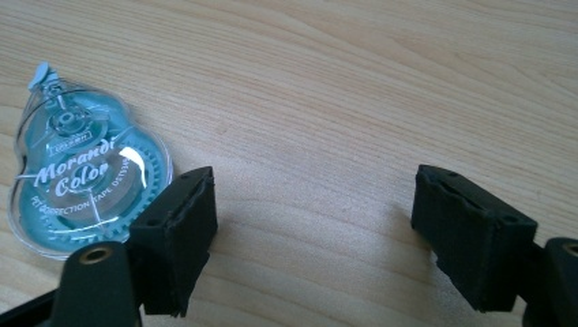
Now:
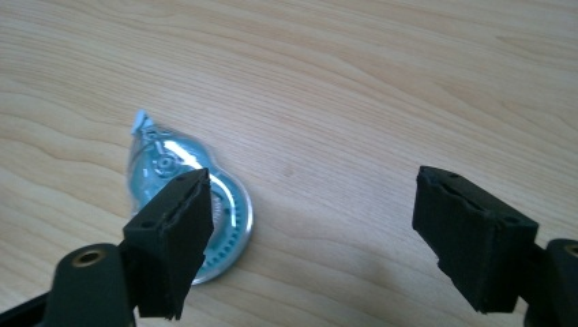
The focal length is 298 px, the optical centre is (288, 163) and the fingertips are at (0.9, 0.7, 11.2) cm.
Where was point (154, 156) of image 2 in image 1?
[55, 111]
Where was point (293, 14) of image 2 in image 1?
out of view
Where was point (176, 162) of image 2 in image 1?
[82, 117]
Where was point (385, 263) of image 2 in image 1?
[329, 223]
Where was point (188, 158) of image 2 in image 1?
[98, 114]
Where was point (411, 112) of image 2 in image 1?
[360, 65]
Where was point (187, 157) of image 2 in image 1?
[97, 113]
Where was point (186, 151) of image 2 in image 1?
[96, 107]
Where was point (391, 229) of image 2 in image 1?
[337, 185]
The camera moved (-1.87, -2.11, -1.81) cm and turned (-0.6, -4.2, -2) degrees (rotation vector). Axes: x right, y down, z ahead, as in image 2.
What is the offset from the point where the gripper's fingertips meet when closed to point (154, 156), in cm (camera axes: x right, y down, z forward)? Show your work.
In image 1: (55, 111)
Lens distortion: small
Corrected for the turn = (55, 111) rotated by (0.6, 4.2, 2) degrees = (90, 103)
Disparity in x = 90 - 154 = -64 px
Pixels from centre = 90 - 288 = -198 px
Depth = (focal length * move right - pixels from centre * move ahead) / disparity = (298 * (-1.87) - (-198) * (-1.81)) / (-64) = (-557.26 - 358.38) / (-64) = -915.64 / (-64) = 14.3 cm
Right of the camera = (x - centre x) * depth / focal length = (154 - 288) * 14.3 / 298 = -6.4 cm
Down from the camera = (y - centre y) * depth / focal length = (156 - 163) * 14.3 / 298 = -0.3 cm
From the fingertips = (right, down, depth) - fingertips = (-6.4, -0.3, 14.3) - (0.9, 0.7, 11.2) = (-7.3, -1.0, 3.1) cm
Between the fingers? no
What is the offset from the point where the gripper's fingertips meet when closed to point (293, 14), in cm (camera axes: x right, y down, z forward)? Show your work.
In image 1: out of view, so can't triangulate
Depth ≈ 20.9 cm
Right of the camera = (x - centre x) * depth / focal length = (293 - 288) * 20.9 / 298 = 0.4 cm
Down from the camera = (y - centre y) * depth / focal length = (14 - 163) * 20.9 / 298 = -10.4 cm
From the fingertips = (right, down, depth) - fingertips = (0.4, -10.4, 20.9) - (0.9, 0.7, 11.2) = (-0.5, -11.1, 9.7) cm
Between the fingers? no
